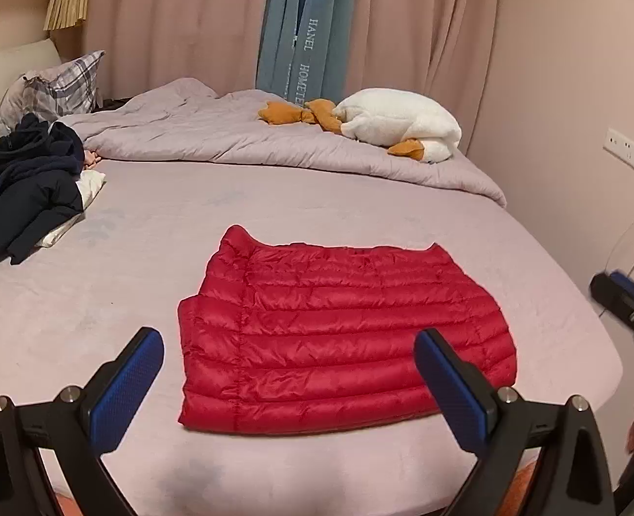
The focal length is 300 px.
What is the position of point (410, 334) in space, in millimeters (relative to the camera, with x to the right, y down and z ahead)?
(105, 85, 318)

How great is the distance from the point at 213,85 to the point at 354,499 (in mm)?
1655

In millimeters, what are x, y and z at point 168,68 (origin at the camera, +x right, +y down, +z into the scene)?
(-741, -970, 1172)

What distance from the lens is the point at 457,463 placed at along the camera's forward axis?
0.26 meters

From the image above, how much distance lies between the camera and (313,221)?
638 mm

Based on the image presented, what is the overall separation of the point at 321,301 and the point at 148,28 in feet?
5.28

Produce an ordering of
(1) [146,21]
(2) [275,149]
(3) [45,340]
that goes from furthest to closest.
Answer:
1. (1) [146,21]
2. (2) [275,149]
3. (3) [45,340]

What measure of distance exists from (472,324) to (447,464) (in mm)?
186

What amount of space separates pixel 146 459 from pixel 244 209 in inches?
20.48

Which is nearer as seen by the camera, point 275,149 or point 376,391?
point 376,391

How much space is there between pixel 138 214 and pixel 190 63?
44.89 inches

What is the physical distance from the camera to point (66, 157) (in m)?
0.50

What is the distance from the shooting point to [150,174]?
0.70 metres

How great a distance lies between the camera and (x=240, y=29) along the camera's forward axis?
1.12m

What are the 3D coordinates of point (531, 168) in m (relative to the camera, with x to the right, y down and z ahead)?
(1.063, -0.419, 1.149)

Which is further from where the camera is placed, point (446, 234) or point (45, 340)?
point (446, 234)

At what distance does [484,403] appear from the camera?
6.8cm

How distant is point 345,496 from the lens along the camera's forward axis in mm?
230

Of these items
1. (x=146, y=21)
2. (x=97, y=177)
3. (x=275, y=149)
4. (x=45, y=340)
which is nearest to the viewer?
(x=45, y=340)

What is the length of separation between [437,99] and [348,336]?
1.63m

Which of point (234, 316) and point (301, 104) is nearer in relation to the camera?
point (234, 316)

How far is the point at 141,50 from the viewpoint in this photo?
106.4cm

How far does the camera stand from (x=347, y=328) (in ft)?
1.03
